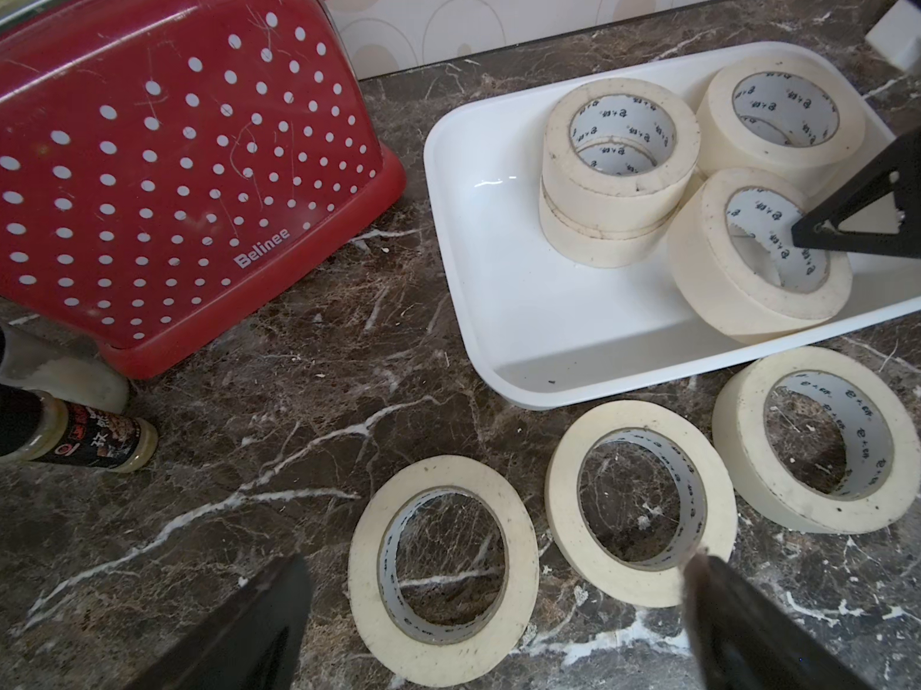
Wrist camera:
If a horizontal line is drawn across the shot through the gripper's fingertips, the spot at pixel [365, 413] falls above it.
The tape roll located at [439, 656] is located 169 millimetres from the end effector's fingertips.
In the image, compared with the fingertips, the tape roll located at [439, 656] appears lower.
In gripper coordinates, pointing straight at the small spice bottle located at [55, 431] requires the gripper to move down.
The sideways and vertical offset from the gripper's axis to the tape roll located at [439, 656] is 32 millimetres to the left and 154 millimetres down.
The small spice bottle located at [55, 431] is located 302 millimetres from the end effector's fingertips.
